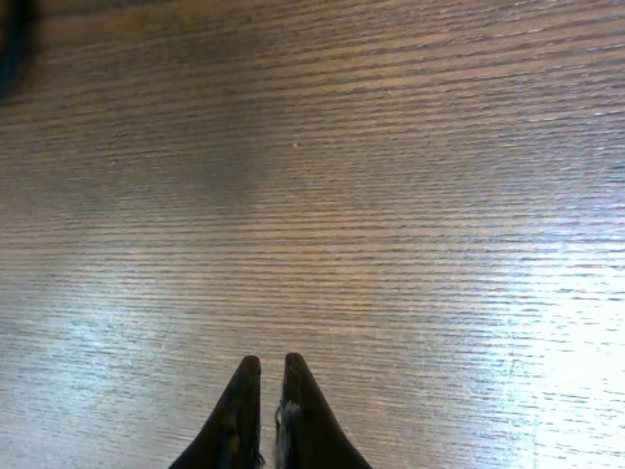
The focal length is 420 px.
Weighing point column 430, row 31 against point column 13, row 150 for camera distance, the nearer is point column 430, row 31.
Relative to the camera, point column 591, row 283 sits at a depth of 126 millimeters.
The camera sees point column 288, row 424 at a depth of 67 millimeters.
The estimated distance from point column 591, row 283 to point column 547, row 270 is 12 millimeters.
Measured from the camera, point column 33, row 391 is 183 millimeters away.
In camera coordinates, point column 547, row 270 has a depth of 127 millimeters.
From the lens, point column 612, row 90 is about 109 millimeters away.
